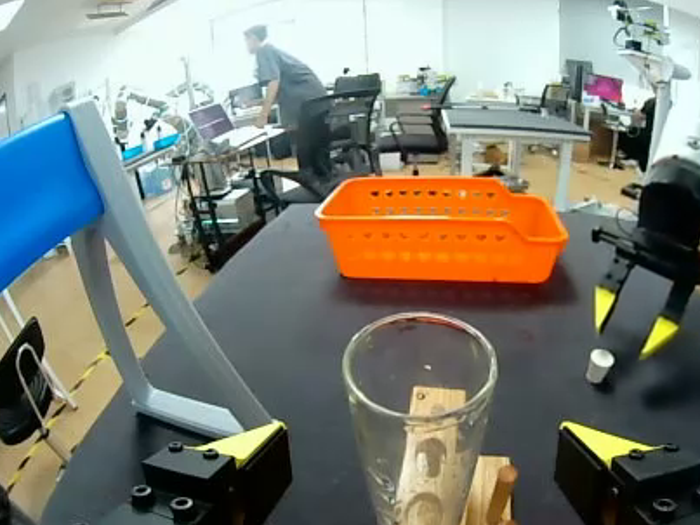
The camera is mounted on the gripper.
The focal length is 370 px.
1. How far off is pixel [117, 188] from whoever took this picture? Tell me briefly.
Pixel [117, 188] sits about 180 millimeters away.
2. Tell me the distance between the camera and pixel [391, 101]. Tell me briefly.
Estimated at 3654 millimeters.
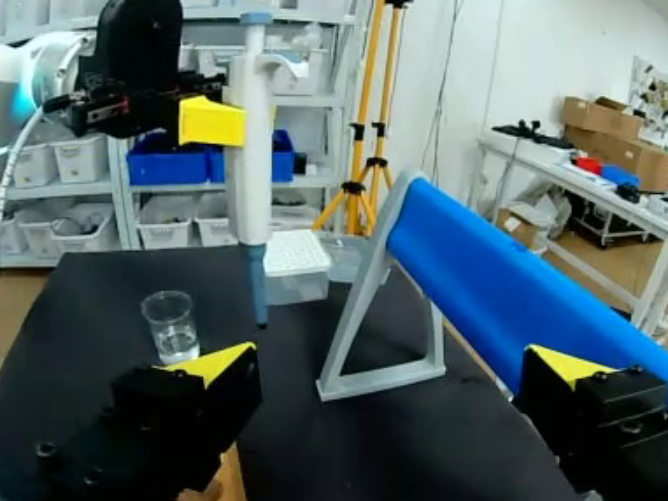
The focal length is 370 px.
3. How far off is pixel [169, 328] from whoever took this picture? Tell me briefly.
Pixel [169, 328] sits about 403 millimeters away.
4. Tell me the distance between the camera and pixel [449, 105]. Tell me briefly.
Estimated at 2431 millimeters.
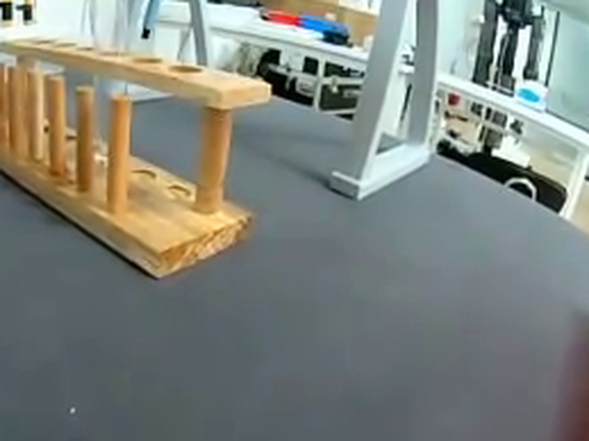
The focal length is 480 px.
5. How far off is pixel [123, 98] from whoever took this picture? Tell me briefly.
Pixel [123, 98] sits about 209 millimeters away.
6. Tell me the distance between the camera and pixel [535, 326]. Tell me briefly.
Estimated at 245 millimeters.
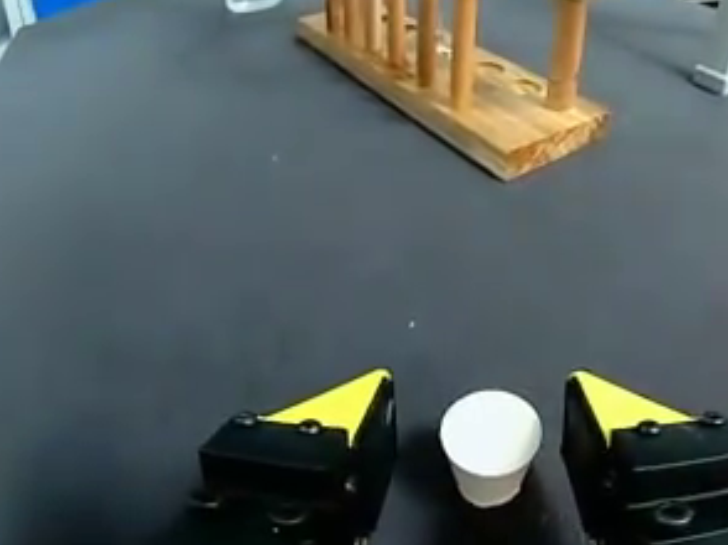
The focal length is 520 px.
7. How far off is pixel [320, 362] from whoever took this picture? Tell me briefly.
Pixel [320, 362] sits about 155 millimeters away.
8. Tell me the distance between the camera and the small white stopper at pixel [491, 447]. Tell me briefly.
Estimated at 101 millimeters.
